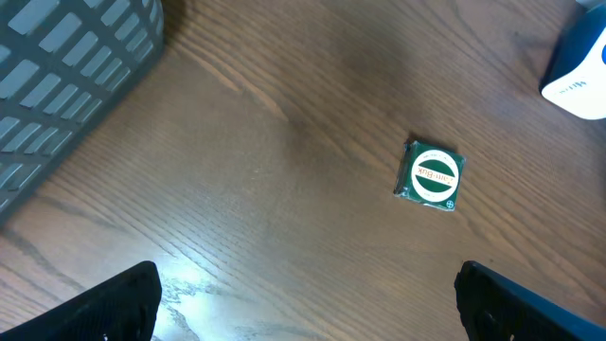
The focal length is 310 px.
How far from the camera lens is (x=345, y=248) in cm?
33.8

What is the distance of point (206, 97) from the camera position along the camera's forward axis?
1.083ft

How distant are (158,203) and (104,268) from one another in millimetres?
81

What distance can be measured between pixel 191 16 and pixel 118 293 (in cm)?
33.7

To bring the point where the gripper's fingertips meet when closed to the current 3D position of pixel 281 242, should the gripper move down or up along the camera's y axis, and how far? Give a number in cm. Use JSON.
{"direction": "down", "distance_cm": 4.3}

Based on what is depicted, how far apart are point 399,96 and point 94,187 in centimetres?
34.4

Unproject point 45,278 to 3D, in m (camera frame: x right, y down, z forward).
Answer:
(-0.251, 0.104, 0.294)

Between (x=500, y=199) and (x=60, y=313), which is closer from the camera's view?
(x=60, y=313)

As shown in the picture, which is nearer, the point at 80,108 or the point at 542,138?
the point at 80,108

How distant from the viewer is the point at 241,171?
32.9cm

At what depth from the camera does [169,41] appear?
1.080ft

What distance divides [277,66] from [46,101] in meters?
0.21

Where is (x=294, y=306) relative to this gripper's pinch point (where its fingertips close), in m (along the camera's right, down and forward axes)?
(-0.010, 0.109, 0.230)

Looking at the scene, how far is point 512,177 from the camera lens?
0.38 m

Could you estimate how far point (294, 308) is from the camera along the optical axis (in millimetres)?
325

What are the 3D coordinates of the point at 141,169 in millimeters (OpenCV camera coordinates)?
(-169, -2, 315)

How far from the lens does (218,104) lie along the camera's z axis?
0.33 meters

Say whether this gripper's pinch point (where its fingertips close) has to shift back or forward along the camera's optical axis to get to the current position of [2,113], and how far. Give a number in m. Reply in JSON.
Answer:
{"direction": "forward", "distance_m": 0.088}

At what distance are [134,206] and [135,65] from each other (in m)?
0.14

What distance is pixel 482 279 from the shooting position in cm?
8.2

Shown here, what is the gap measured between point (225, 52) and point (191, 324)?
0.29 metres

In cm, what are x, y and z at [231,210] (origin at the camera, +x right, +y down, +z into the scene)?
(-7.8, 4.1, 32.4)

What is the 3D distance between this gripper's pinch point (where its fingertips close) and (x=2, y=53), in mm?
189

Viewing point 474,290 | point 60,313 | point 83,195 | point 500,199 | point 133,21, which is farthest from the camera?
point 500,199

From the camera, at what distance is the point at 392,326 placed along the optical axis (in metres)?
0.34

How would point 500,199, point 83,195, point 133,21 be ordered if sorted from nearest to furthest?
point 133,21 → point 83,195 → point 500,199
